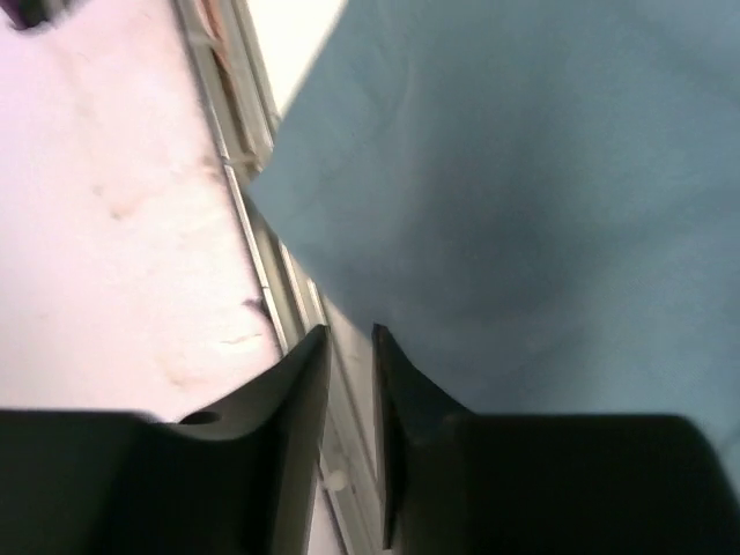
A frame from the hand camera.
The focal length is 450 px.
> How far does the hand need to go straight ahead to be even with the cloth located at 502,178 in centimetres? Round it. Tell me briefly.
Approximately 4 centimetres.
> lateral offset of the cloth located at 502,178 from the gripper fingers in centimetres? Round it. Tell me briefly.
5 centimetres to the right, more or less.
